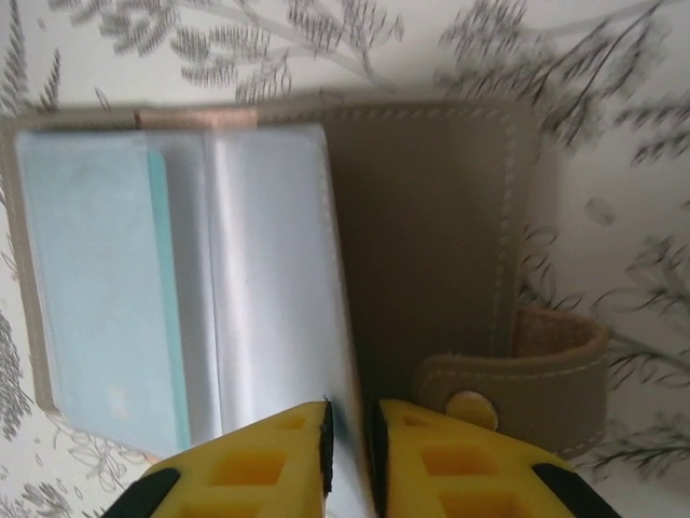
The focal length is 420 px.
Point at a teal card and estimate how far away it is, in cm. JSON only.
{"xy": [92, 281], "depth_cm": 12.0}
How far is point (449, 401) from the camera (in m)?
0.077
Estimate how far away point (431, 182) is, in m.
0.080
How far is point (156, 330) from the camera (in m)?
0.113
